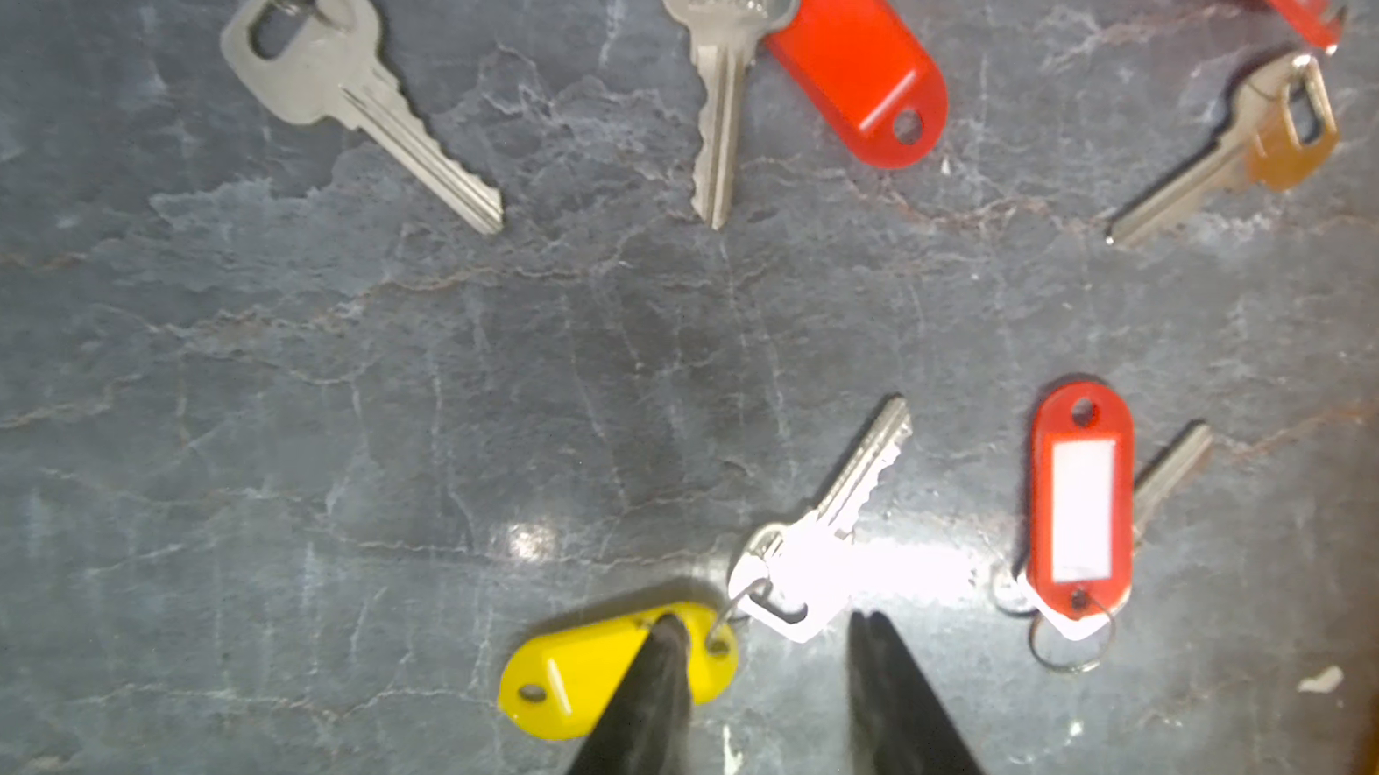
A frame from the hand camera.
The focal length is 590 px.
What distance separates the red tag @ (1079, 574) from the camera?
The red tag @ (1079, 574) sits about 12.9 cm away.
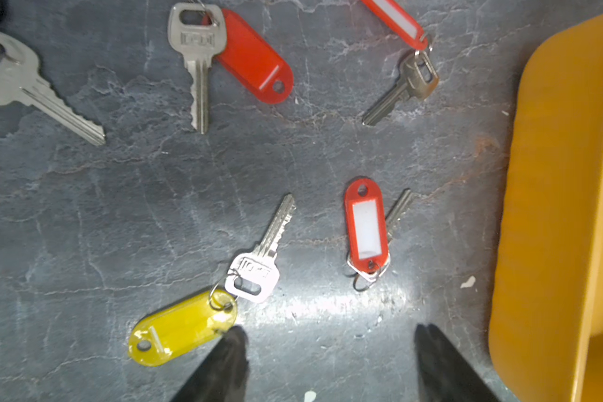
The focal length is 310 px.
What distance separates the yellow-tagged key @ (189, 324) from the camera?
The yellow-tagged key @ (189, 324) sits about 15.0 cm away.
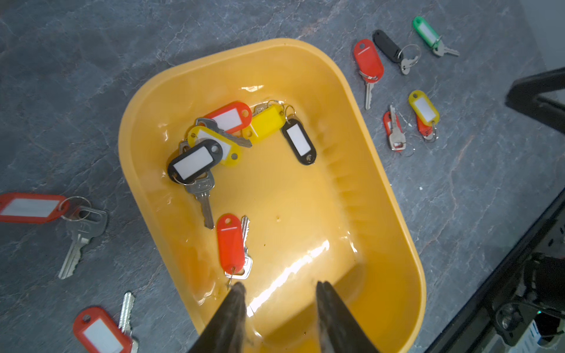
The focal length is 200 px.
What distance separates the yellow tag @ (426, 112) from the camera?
The yellow tag @ (426, 112) sits about 25.6 cm away.
